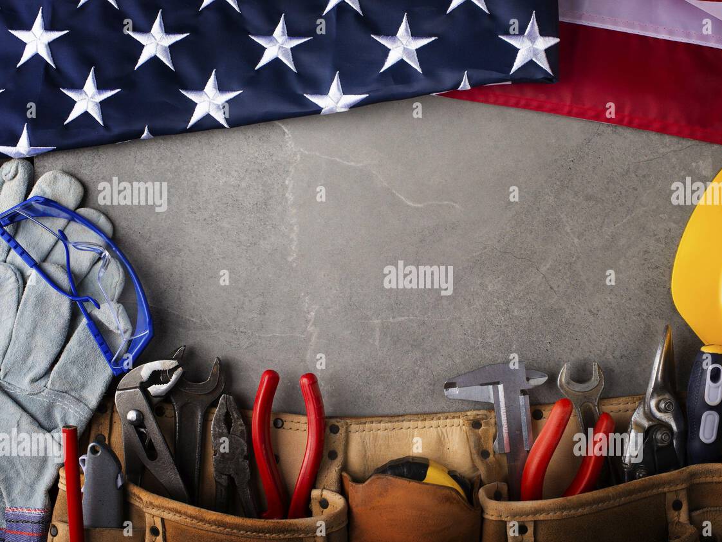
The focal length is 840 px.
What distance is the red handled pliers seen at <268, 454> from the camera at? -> 714 mm
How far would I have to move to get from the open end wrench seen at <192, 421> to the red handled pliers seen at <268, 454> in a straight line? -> 77 mm
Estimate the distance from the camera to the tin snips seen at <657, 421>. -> 714 mm
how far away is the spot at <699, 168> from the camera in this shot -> 756 mm
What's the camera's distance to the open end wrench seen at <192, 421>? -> 737 mm
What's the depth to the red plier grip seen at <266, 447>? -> 714 mm
